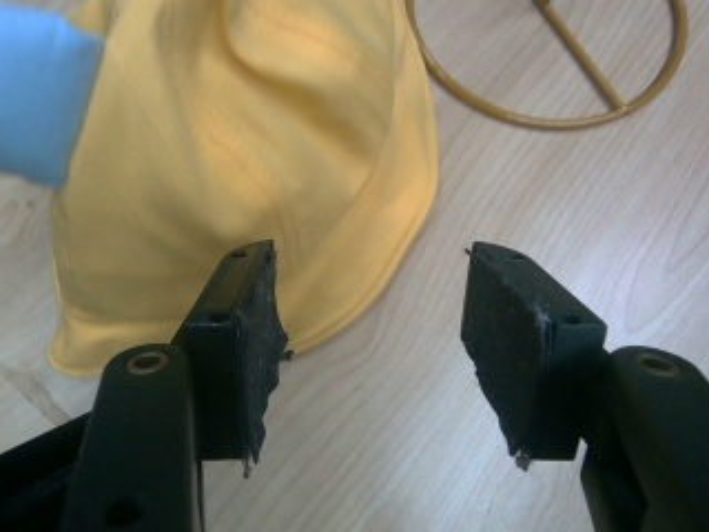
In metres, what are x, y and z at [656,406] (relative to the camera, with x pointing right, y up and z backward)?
(0.038, -0.018, -0.063)

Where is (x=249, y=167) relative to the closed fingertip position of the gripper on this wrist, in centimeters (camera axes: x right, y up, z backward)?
(-3.9, 4.1, -4.7)

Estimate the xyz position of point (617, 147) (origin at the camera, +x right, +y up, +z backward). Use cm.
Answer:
(13.9, 6.3, -26.3)

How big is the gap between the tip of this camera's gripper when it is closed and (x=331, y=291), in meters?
0.106

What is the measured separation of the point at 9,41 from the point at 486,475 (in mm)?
229

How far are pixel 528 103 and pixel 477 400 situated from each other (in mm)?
162

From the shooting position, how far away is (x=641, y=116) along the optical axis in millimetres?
269

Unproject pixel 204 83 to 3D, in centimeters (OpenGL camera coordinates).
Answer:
(-4.8, 5.8, -15.0)

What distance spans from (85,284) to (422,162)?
163 mm

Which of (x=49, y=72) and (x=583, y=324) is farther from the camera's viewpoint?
(x=49, y=72)

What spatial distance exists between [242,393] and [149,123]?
88 millimetres

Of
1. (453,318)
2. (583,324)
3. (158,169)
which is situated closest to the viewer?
(583,324)

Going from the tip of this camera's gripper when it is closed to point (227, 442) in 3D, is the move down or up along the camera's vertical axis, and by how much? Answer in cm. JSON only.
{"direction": "down", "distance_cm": 2.1}

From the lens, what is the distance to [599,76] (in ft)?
0.883

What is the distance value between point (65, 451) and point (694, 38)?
356 millimetres

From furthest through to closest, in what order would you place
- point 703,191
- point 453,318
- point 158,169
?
1. point 703,191
2. point 453,318
3. point 158,169

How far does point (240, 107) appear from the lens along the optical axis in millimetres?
159

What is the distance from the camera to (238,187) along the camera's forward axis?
6.21 inches

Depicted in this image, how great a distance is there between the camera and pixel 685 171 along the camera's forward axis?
0.855 ft

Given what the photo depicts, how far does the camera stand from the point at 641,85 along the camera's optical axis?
0.274 m

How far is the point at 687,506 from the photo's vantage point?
0.050 m

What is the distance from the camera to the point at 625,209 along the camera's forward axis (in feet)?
0.833

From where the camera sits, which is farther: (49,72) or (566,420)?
(49,72)

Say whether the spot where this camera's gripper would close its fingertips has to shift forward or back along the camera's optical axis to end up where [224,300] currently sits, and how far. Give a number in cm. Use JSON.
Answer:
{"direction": "back", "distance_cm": 3.3}

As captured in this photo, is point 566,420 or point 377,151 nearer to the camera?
point 566,420

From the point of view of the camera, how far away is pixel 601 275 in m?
0.244

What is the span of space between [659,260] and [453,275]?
0.104 m
